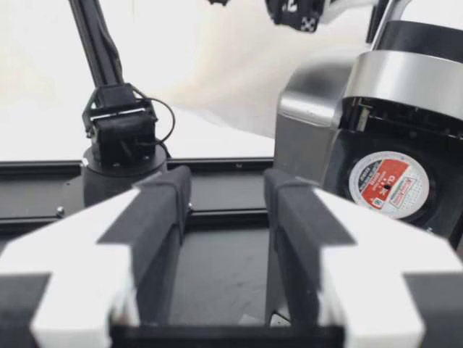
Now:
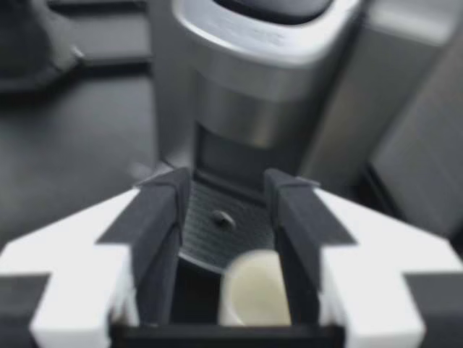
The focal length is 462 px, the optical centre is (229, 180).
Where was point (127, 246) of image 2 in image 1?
on the gripper
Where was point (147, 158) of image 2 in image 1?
[258, 311]
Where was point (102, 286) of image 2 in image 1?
on the gripper
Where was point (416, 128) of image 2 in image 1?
out of view
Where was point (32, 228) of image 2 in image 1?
out of view
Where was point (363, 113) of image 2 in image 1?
out of view
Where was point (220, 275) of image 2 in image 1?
out of view
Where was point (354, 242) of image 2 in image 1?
on the gripper
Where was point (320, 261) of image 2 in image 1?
on the gripper
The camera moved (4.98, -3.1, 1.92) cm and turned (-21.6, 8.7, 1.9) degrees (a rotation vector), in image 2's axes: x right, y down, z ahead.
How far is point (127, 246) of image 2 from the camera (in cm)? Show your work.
In image 1: it moves with the camera, so can't triangulate
Depth ≈ 6.9 cm
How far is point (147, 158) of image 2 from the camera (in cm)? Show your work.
In image 1: (258, 311)
Lens distortion: small
Corrected for the turn = (258, 311) rotated by (21.6, -8.7, -1.9) degrees = (188, 133)
Disparity in x = 188 - 147 = 41 px
Pixels from centre = 188 - 229 = -41 px
Depth = (focal length · move right - pixels from centre · move ahead) / disparity = (462 · 4.98 - (-41) · 1.92) / 41 = (2300.76 - (-78.72)) / 41 = 2379.48 / 41 = 58.0 cm
